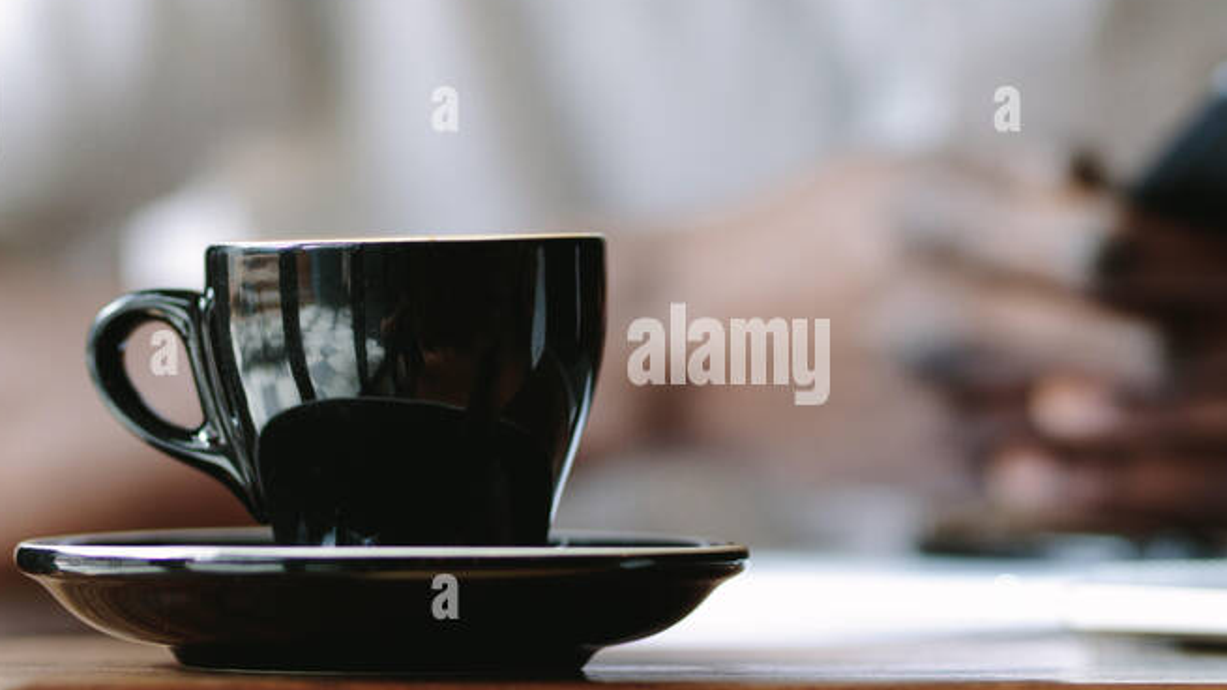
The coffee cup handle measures 0.023 m across.
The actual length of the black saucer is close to 0.130 m.
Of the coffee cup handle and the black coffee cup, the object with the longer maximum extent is the black coffee cup.
